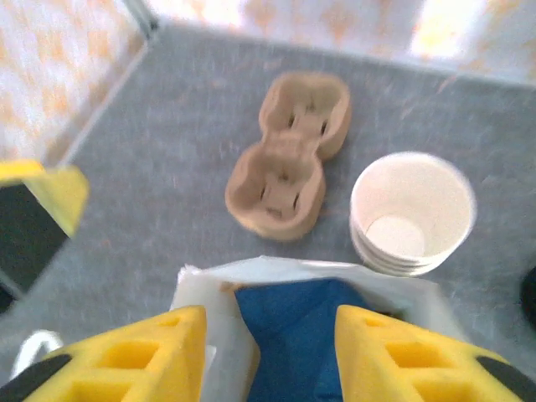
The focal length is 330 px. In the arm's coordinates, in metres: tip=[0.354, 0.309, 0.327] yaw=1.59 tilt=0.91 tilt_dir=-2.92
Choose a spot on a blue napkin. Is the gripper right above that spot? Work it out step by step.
Blue napkin: at (289, 317)
Going straight down, the gripper lands at: (340, 342)
Gap right in the image ≈ -0.020 m
Gap up in the image ≈ 0.011 m
Image right, in the arm's axes = (cos(yaw), sin(yaw)) = (cos(1.59), sin(1.59)) = (-0.019, 1.000)
Image up, in the arm's axes = (-sin(yaw), cos(yaw)) = (-1.000, -0.019)
Move = gap right × image right + gap up × image up = -0.020 × (-0.019, 1.000) + 0.011 × (-1.000, -0.019) = (-0.011, -0.020) m
New position = tip + move = (0.354, 0.309) + (-0.011, -0.020) = (0.343, 0.289) m
Length of the move = √((-0.011)² + (-0.020)²) = 0.023 m
Lined up (within 0.02 m)? 0.023 ≥ 0.02, so no
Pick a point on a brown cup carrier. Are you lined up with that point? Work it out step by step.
Brown cup carrier: at (276, 186)
Going straight down, the gripper lands at: (340, 342)
Gap right in the image ≈ -0.062 m
Gap up in the image ≈ 0.183 m
Image right, in the arm's axes = (cos(yaw), sin(yaw)) = (cos(1.59), sin(1.59)) = (-0.019, 1.000)
Image up, in the arm's axes = (-sin(yaw), cos(yaw)) = (-1.000, -0.019)
Move = gap right × image right + gap up × image up = -0.062 × (-0.019, 1.000) + 0.183 × (-1.000, -0.019) = (-0.182, -0.065) m
New position = tip + move = (0.354, 0.309) + (-0.182, -0.065) = (0.172, 0.244) m
Length of the move = √((-0.182)² + (-0.065)²) = 0.193 m
Lined up (within 0.02 m)? 0.193 ≥ 0.02, so no
